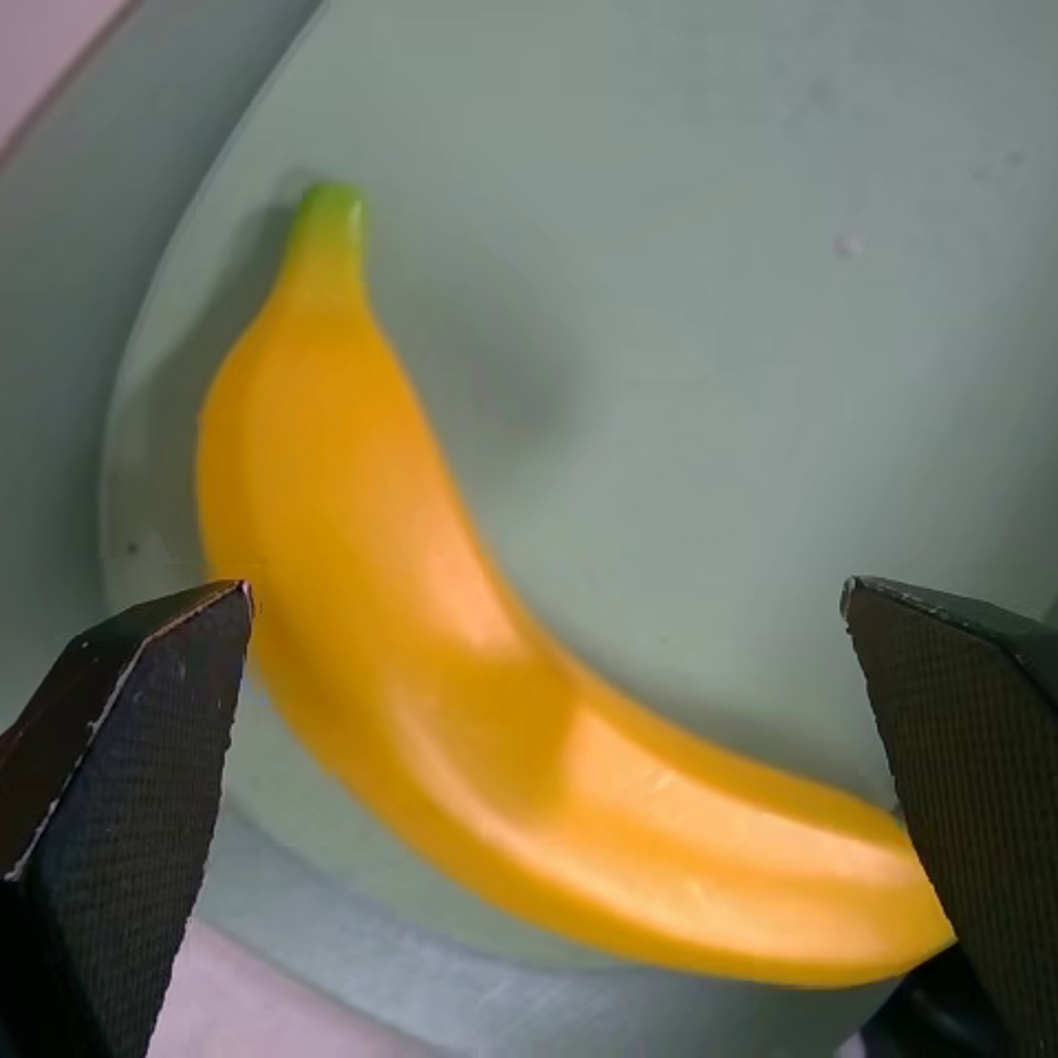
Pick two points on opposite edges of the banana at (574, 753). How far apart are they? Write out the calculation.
Physical size ≈ 13.2 cm
Edges: (231, 351), (769, 981)
Size in the image = √((769 − 231)² + (981 − 351)²) = 828 px
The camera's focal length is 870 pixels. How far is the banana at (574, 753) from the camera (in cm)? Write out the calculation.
Depth = focal length × physical size / size in the image = 870 × 13.2 / 828 = 13.9 cm
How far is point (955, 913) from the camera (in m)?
0.079
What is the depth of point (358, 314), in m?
0.130
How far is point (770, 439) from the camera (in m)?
0.166
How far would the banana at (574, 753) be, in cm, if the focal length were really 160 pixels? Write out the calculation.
Depth = focal length × physical size / size in the image = 160 × 13.2 / 828 = 2.6 cm
